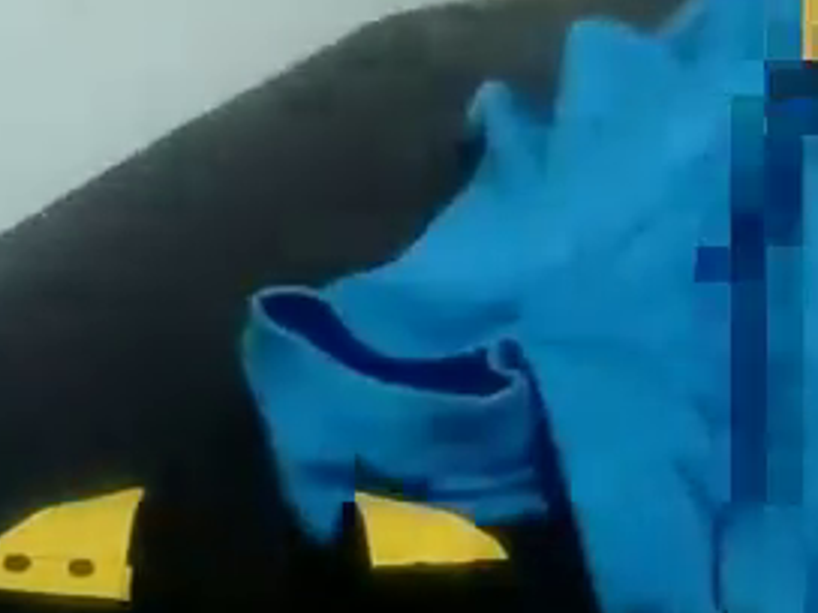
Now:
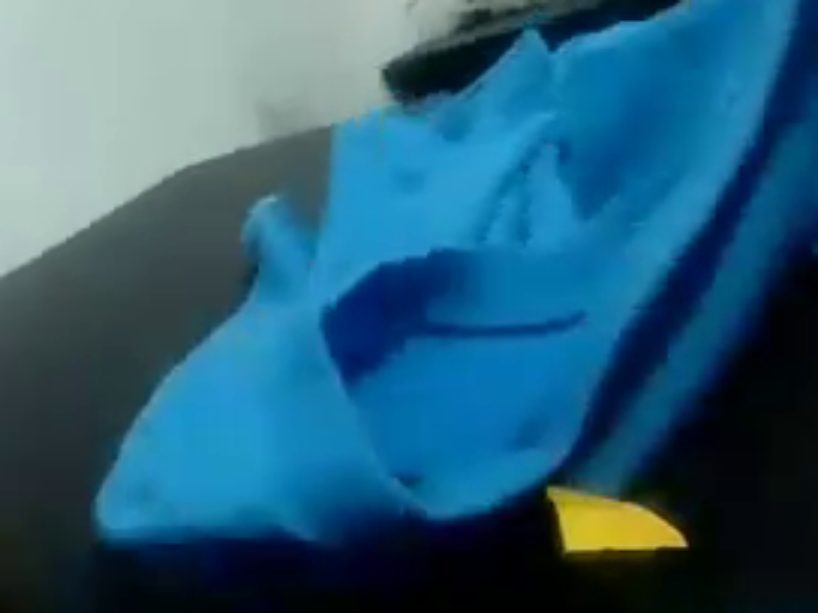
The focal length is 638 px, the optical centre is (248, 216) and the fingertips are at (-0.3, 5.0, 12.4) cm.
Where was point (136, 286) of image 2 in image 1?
[354, 151]
